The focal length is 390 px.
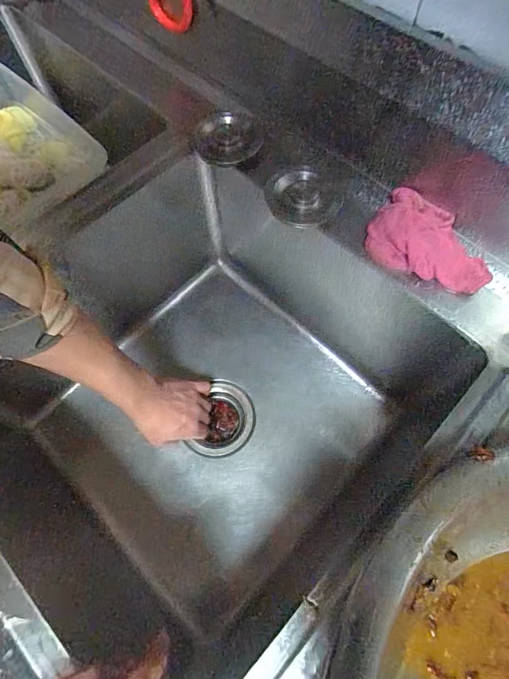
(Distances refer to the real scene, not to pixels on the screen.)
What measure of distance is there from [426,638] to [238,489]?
27.0 cm

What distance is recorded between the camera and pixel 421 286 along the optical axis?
1.285 feet

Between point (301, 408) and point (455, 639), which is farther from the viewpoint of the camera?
point (301, 408)

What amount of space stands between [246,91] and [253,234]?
20.2 cm

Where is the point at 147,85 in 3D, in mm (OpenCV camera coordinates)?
(-156, -369, 563)

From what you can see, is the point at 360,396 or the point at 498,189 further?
the point at 360,396

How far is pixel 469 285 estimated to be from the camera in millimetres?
385

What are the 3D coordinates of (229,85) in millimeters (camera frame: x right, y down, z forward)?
(-31, -325, 496)

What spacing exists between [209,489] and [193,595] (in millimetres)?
123

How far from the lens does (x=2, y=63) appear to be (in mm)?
618

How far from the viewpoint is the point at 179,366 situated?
2.014 ft

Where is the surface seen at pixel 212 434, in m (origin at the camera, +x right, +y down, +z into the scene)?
(-0.065, 0.148, 0.603)

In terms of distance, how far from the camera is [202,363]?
617mm

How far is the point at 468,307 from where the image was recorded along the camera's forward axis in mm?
381

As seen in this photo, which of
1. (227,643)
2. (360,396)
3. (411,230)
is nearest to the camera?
(411,230)

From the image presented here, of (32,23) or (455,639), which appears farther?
(32,23)

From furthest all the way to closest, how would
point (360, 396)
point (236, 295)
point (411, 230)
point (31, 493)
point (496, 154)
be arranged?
point (236, 295) > point (360, 396) > point (31, 493) > point (411, 230) > point (496, 154)

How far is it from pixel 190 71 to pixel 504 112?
0.39 metres

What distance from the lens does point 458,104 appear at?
32.6 cm

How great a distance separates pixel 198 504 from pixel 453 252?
17.29 inches

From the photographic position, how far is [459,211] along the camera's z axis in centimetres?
38.6

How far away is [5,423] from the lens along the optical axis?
0.51 metres

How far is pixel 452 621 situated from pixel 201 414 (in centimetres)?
34.4
